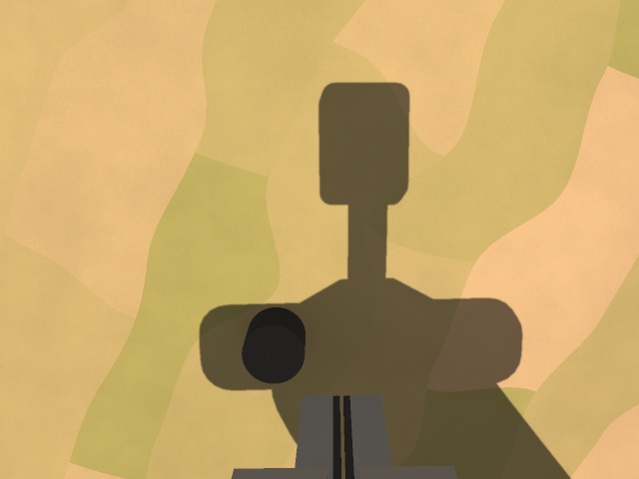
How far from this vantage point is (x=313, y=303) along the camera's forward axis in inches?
11.00

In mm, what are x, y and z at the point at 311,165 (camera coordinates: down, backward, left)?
(-32, -265, 4)

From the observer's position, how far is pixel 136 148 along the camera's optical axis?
263 mm

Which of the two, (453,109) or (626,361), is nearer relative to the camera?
(453,109)

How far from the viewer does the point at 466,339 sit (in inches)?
11.16

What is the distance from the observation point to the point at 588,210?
270 mm

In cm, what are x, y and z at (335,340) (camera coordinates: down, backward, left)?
(4.6, -28.3, -0.7)

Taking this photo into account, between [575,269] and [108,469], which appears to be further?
[108,469]

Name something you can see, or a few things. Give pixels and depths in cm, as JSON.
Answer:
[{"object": "cap", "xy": [275, 345], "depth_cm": 26.0}]

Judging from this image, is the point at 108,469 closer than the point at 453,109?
No

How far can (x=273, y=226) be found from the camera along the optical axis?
0.27 meters

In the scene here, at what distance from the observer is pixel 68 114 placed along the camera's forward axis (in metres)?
0.26

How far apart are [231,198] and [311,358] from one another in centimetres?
8.1

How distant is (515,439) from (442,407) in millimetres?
39

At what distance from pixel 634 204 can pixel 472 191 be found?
0.07 metres

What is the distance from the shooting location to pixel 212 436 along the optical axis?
29.4cm

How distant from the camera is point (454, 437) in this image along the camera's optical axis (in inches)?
11.60

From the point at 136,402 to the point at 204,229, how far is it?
8.9cm
